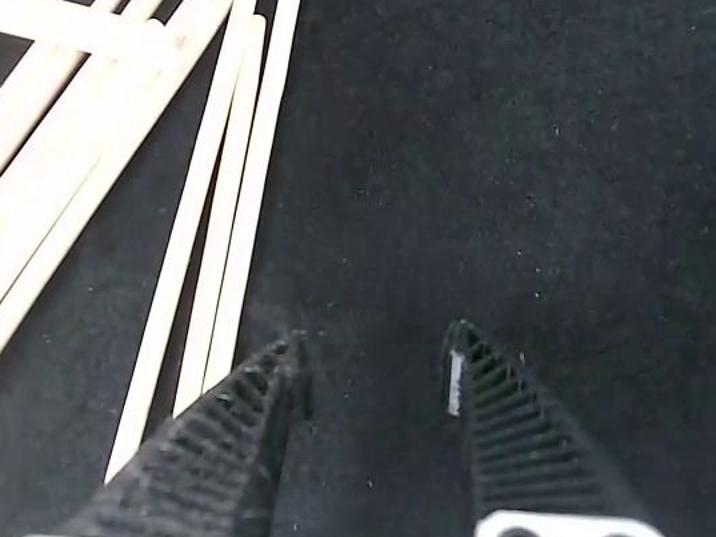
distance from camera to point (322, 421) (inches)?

Around 6.1 inches

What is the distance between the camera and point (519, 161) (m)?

Around 0.165 metres

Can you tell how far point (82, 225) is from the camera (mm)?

Around 154 millimetres

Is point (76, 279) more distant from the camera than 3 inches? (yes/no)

Yes

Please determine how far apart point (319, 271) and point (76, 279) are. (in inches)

Around 2.4 inches

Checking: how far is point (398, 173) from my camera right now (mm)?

Around 164 millimetres

